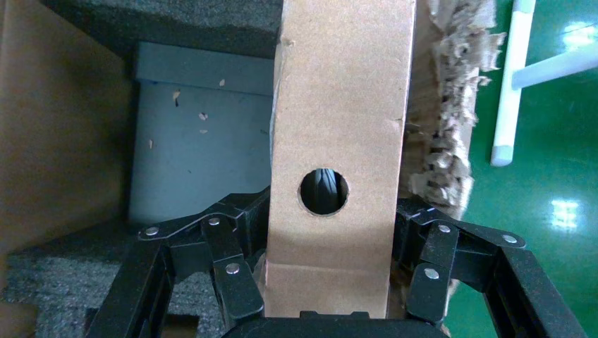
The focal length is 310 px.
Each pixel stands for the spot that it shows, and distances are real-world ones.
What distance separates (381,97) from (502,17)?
3.829ft

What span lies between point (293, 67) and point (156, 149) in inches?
11.82

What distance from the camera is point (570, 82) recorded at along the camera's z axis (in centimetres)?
99.8

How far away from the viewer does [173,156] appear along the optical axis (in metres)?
0.368

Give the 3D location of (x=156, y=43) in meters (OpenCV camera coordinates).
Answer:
(-0.155, -0.138, 0.326)

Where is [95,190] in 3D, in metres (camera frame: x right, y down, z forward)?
(-0.240, 0.021, 0.357)

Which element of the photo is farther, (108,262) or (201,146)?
(201,146)

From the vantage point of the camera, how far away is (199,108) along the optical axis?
362 mm

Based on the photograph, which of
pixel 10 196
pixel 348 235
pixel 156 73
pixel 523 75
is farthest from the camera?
pixel 523 75

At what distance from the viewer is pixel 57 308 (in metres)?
0.267

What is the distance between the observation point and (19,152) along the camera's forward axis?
0.257 meters

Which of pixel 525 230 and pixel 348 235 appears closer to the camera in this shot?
pixel 348 235

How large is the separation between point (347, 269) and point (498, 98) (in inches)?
43.13

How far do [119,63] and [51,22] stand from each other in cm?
8.5

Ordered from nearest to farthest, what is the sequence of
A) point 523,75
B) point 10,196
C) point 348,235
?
point 348,235, point 10,196, point 523,75

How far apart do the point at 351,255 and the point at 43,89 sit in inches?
12.24

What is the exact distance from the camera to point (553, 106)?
1001 mm

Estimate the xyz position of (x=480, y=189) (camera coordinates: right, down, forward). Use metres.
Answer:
(0.600, 0.056, 1.023)

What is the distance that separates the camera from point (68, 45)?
293 mm

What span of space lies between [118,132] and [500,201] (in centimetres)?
111.9

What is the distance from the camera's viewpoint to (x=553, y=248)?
1060mm

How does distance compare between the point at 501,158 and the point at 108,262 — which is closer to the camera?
the point at 108,262

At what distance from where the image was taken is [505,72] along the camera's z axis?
97.6 centimetres
